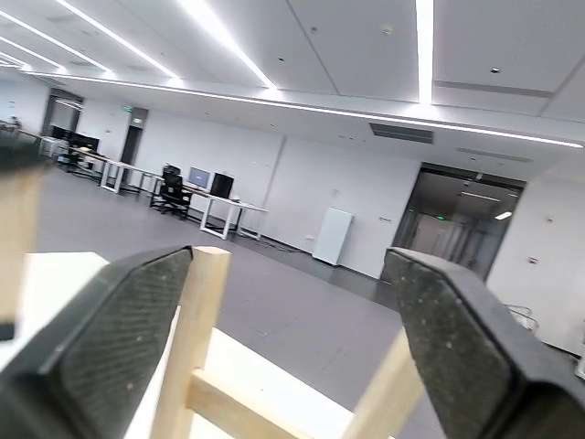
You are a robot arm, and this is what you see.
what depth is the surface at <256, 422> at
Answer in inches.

7.3 in

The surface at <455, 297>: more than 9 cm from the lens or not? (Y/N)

N

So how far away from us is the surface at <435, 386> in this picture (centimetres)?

6.7 cm

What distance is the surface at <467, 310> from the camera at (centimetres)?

6.1 cm

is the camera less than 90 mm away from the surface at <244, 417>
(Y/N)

N

